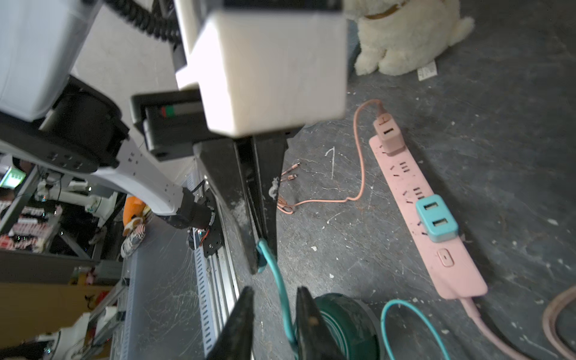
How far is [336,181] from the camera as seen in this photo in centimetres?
39.1

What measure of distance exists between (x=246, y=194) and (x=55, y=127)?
0.300 metres

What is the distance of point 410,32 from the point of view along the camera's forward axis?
310 millimetres

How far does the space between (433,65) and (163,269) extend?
0.826m

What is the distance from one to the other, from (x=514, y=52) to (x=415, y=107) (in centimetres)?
13.1

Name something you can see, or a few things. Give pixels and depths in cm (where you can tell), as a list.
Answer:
- teal plug cube (436, 218): 22.0 cm
- thin pink cable (362, 175)
- pink plug cube (388, 133): 28.8 cm

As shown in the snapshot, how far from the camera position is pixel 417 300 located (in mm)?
260

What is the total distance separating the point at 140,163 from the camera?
1.217 ft

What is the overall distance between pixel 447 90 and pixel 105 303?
3.739ft

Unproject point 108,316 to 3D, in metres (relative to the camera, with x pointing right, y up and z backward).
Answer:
(-0.564, -0.426, -0.673)

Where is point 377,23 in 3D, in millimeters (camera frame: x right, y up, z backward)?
(162, 237, -327)

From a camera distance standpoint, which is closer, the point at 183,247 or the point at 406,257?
the point at 406,257

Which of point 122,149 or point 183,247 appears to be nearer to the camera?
point 122,149

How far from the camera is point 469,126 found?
0.967 ft

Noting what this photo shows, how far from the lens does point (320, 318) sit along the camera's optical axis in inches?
3.00

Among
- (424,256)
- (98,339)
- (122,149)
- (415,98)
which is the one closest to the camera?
(424,256)

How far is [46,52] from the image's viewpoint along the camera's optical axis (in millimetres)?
150

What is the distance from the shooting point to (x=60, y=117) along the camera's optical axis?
0.838 feet
